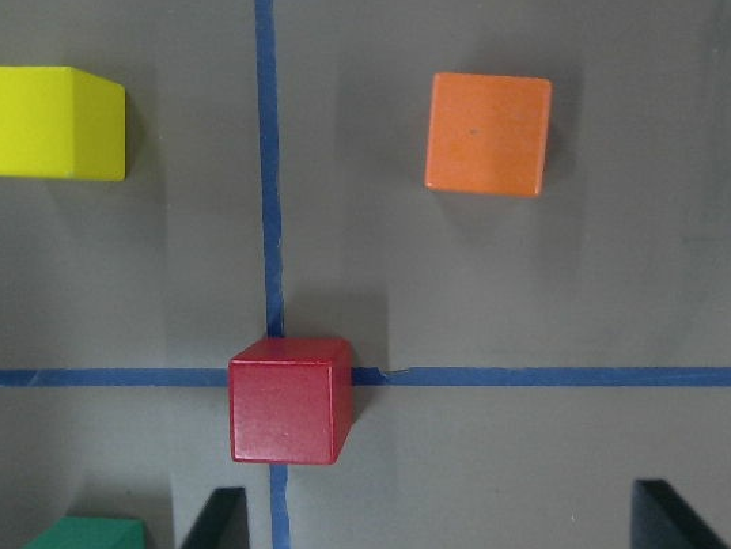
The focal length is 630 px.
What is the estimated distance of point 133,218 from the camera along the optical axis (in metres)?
0.338

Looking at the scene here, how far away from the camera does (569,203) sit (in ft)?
1.009

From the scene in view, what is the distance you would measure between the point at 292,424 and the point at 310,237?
0.315 ft

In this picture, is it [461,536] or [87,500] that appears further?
[87,500]

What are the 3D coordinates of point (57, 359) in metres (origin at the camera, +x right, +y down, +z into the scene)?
(-0.169, 0.047, 0.353)

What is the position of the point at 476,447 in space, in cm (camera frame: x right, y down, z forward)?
(5.8, 9.0, 32.7)

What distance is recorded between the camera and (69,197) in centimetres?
34.1

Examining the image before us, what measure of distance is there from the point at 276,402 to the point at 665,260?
19.8 centimetres

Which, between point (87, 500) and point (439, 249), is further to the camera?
point (87, 500)

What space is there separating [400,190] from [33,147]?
0.170 meters

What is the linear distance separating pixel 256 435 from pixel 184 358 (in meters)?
0.078

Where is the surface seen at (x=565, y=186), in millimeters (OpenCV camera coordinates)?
(98, -43, 307)

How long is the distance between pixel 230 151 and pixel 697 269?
0.241 m

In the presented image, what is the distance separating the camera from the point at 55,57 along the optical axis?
1.094ft

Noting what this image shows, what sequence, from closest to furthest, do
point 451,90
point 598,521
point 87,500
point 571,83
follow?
point 451,90, point 571,83, point 598,521, point 87,500

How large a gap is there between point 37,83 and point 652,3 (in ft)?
0.936

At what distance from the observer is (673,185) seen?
0.300 metres

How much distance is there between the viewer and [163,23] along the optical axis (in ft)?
1.063

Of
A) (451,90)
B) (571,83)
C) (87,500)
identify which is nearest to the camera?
(451,90)

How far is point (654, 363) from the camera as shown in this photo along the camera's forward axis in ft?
1.019

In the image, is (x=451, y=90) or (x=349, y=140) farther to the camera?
(x=349, y=140)

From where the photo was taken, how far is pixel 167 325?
342 millimetres

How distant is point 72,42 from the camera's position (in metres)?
0.331
